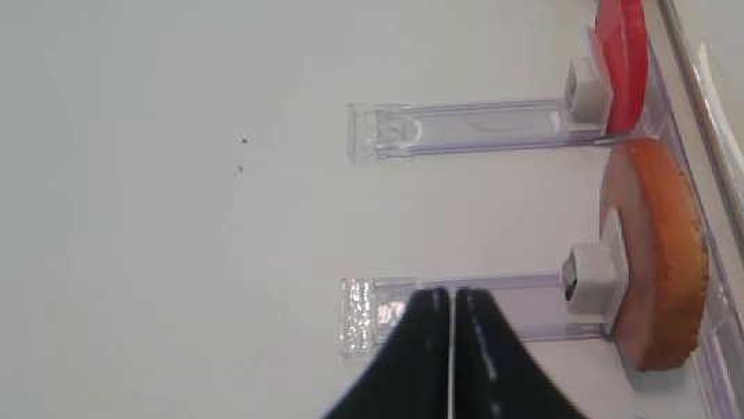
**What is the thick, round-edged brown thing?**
A brown disc, like a patty

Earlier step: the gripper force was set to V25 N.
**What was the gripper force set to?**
The gripper force was set to V25 N.

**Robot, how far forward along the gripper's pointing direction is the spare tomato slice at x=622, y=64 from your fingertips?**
About 243 mm

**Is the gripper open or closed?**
Almost fully closed

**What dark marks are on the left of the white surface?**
Specks

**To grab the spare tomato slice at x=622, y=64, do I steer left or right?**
Right

